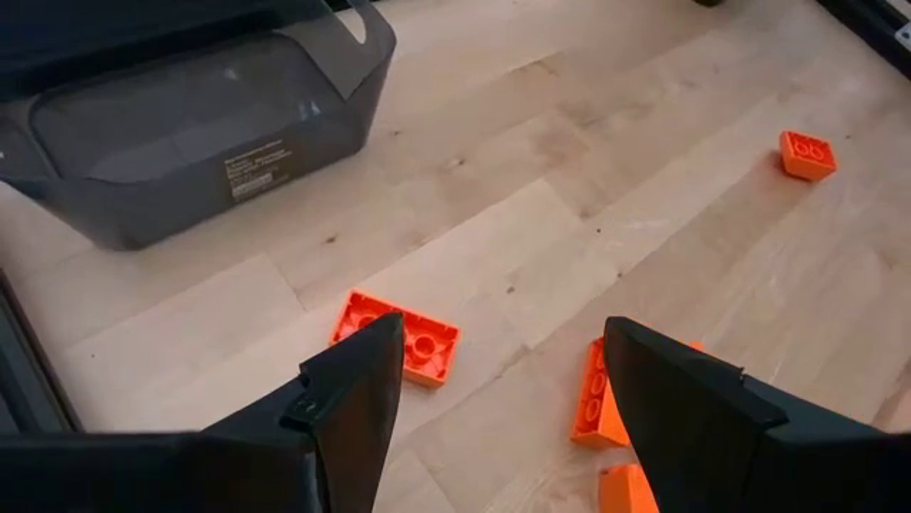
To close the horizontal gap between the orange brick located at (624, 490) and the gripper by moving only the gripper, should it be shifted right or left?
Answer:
right
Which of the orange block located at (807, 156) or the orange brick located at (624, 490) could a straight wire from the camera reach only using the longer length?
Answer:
the orange block
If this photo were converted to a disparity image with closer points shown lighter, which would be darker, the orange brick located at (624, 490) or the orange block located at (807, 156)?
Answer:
the orange block
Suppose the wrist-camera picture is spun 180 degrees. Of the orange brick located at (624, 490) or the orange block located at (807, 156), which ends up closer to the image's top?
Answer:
the orange brick
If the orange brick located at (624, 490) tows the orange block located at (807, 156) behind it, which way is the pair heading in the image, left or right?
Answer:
left
